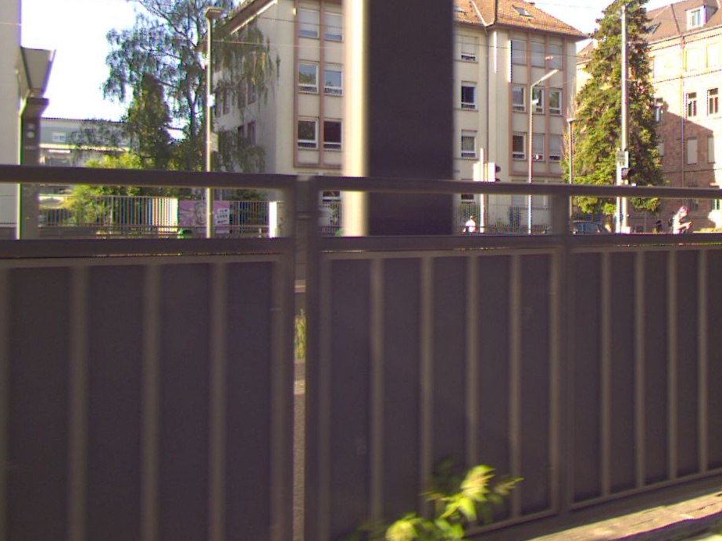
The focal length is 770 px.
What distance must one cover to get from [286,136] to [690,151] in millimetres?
35811

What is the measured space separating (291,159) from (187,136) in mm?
7277

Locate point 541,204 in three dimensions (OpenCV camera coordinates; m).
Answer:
(0.47, -0.16, 1.95)

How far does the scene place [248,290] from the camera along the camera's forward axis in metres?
11.2

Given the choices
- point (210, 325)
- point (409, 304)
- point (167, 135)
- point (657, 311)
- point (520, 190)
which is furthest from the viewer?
point (167, 135)

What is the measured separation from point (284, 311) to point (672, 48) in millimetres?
61067

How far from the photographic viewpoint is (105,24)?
144 ft

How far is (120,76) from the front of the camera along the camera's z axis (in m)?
40.2

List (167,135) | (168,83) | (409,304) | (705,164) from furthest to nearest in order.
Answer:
(705,164)
(167,135)
(168,83)
(409,304)

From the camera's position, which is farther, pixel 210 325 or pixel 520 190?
pixel 210 325

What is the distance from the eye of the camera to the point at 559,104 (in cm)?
5419

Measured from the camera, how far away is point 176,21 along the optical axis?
41616 mm

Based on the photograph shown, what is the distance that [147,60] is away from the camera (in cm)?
4028

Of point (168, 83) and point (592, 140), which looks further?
point (592, 140)

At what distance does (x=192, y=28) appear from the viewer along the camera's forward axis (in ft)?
144

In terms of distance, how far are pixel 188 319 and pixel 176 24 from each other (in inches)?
1427

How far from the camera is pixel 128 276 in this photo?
16.7 m

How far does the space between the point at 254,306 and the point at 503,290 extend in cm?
953

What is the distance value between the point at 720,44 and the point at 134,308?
197ft

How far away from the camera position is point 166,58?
49.1m

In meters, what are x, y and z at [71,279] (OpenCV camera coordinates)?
(-5.79, 0.14, 16.24)

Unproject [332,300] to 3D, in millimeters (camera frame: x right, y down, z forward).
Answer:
(-400, 423, 11746)

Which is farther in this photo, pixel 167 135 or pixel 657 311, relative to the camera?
pixel 167 135
